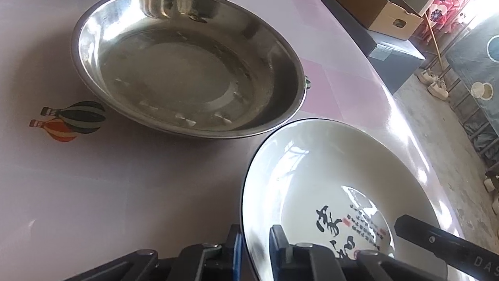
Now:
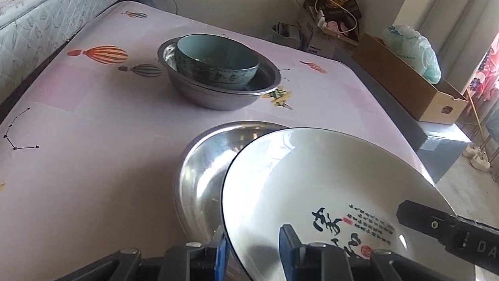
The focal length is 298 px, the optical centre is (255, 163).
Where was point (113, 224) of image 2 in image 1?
[18, 81]
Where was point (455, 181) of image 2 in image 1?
[411, 104]
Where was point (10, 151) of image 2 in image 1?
out of view
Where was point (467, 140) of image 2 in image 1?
[422, 58]
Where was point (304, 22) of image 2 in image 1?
out of view
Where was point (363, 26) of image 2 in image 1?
out of view
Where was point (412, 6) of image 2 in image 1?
out of view
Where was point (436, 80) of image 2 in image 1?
out of view
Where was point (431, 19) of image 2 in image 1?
out of view
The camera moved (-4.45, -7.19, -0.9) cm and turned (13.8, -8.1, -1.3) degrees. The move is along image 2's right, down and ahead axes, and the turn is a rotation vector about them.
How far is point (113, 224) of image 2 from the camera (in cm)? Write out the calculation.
Match in image 1: (18, 81)
Lens distortion: too large to triangulate
Estimated depth ≈ 21.8 cm
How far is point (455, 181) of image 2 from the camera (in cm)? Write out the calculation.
Match in image 1: (411, 104)
Lens distortion: too large to triangulate
Estimated depth ≈ 154.3 cm
